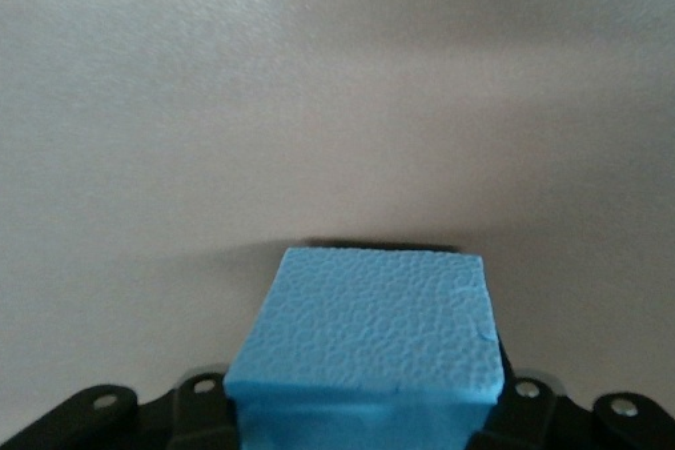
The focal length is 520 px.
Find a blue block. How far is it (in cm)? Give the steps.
Location: (368, 373)
Endpoints: (233, 363), (501, 363)
Apparent span = 501 - 233 = 268 px
True span ~ 5.8 cm
Distance from the camera = focal length * true span / apparent span = 520 * 5.8 / 268 = 11.3 cm
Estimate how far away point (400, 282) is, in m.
0.14
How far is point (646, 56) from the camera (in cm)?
14.2
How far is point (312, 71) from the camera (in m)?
0.14
